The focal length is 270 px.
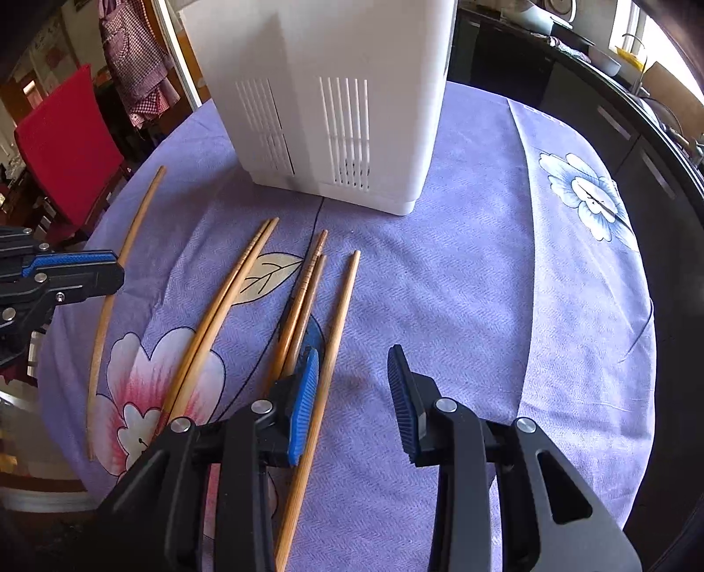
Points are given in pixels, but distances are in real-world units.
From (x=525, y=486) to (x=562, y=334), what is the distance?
0.431 feet

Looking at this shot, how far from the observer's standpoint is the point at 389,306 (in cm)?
15.0

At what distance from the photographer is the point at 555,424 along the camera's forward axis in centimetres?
11.2

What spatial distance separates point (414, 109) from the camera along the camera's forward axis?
0.326 feet

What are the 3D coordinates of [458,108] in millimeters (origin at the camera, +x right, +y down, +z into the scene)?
(127, -213, 246)

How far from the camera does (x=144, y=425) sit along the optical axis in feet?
0.41

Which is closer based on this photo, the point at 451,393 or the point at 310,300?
the point at 451,393

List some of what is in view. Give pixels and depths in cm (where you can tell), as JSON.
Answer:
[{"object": "red chair", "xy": [66, 145]}, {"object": "holder", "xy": [352, 88], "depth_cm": 9.8}, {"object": "dark counter", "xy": [616, 110]}]

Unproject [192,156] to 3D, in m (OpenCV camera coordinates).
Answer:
(-0.172, -0.147, 0.235)

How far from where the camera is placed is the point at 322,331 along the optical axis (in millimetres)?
147

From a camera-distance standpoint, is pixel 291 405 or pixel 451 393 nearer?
pixel 291 405

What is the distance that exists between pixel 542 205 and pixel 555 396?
15.4cm

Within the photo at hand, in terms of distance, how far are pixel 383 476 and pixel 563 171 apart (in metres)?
0.32

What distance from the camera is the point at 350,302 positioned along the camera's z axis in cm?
15.4

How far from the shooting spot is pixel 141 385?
135mm

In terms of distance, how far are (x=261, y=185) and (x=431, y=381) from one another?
18.9 cm

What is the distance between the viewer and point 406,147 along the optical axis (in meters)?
0.12

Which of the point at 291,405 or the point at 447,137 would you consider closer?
the point at 291,405
